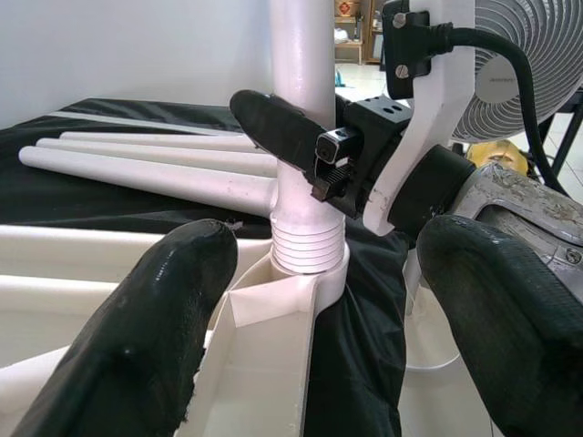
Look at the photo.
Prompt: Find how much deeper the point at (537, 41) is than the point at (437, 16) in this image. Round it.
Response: Around 34 cm.

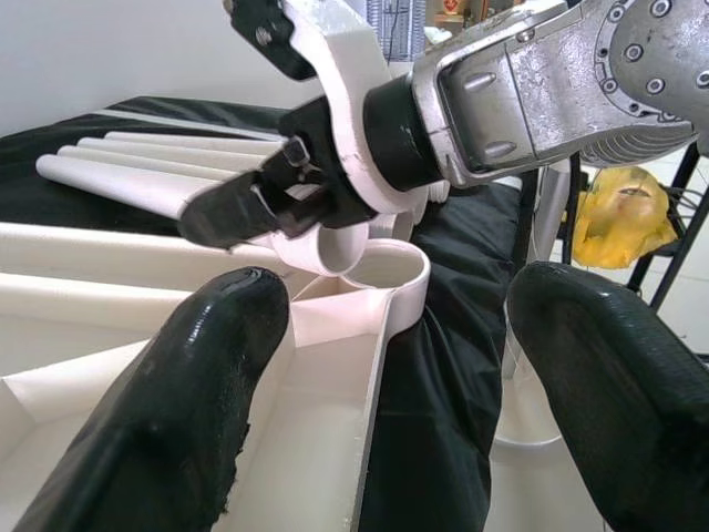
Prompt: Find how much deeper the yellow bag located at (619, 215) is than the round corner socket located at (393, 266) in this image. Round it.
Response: Around 60 cm.

